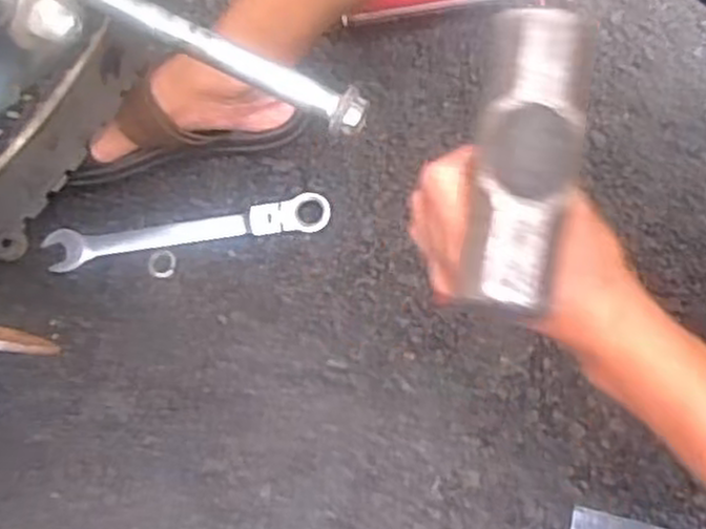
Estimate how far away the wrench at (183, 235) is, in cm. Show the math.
Edge pixels: (47, 254), (331, 208)
Real size across the view: about 25.2 cm
Size in pixels = sqrt((331 - 47)^2 + (254 - 208)^2) = 288 px
Focal length: about 810 px
Distance = focal length * real size / size in pixels = 810 * 25.2 / 288 = 70.9 cm
